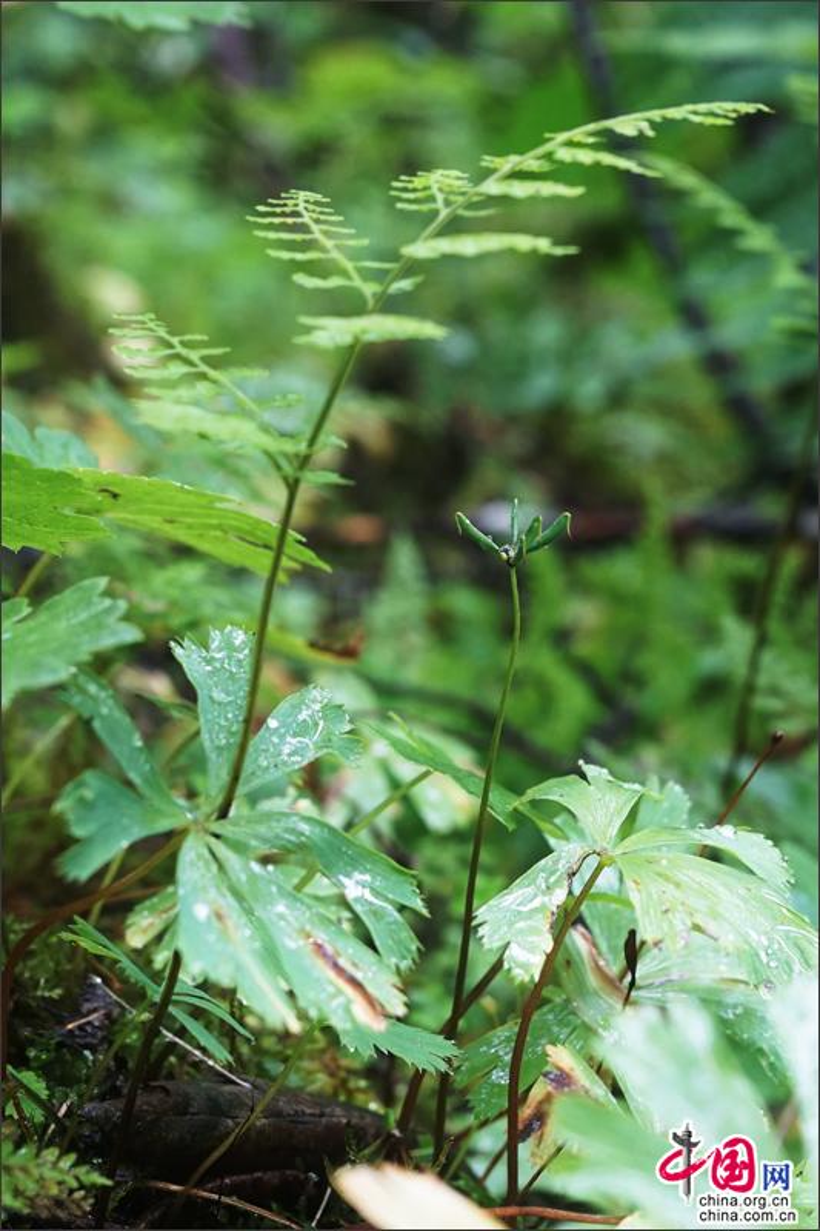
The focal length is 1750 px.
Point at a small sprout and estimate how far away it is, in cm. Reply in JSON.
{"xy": [516, 537], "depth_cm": 38.9}
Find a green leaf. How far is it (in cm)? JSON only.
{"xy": [193, 520], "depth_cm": 43.2}
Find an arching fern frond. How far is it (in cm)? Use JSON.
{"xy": [533, 182], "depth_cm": 37.3}
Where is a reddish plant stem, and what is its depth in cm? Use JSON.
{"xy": [525, 1033], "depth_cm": 38.6}
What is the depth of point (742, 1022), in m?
0.423
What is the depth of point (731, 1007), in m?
0.425
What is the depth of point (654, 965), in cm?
43.5
